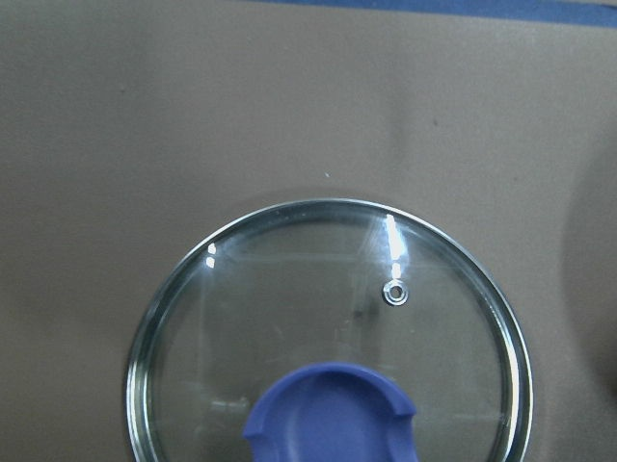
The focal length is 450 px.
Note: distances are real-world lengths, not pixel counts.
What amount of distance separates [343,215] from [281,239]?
30 mm

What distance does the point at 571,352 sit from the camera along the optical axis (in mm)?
206

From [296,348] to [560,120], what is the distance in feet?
0.518

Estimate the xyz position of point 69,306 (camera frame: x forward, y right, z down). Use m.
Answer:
(0.207, -0.110, 0.034)

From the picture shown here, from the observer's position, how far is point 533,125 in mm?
202

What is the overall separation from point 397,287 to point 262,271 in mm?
62

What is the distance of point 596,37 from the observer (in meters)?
0.200

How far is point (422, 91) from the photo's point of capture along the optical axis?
0.661ft

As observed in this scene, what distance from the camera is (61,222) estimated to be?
0.205 m

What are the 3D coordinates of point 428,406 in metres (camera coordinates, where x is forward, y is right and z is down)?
(0.207, 0.055, 0.080)

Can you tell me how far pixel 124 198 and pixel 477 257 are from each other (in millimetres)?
163

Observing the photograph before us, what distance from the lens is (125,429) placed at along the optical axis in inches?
8.20

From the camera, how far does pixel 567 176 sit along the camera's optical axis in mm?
203

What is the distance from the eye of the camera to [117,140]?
8.02 inches

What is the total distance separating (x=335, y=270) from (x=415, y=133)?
7.2cm

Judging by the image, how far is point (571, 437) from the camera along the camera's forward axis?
0.207m

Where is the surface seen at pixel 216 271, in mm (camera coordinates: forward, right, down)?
(204, -42, 17)

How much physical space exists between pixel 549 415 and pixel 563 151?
0.399 ft
